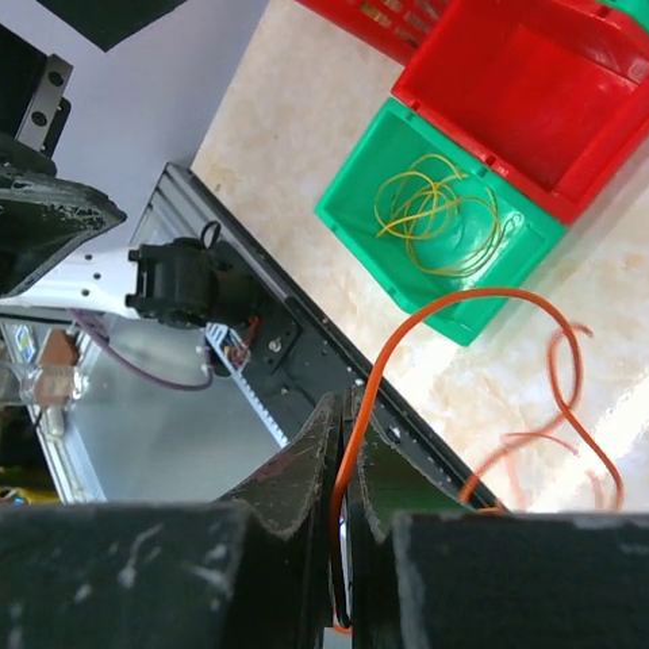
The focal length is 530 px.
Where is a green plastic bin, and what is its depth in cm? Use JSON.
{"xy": [398, 138], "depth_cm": 46.5}
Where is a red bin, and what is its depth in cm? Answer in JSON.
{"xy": [550, 88], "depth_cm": 43.3}
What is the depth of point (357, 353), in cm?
54.0
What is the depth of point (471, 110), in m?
0.476
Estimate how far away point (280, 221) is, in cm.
63.3
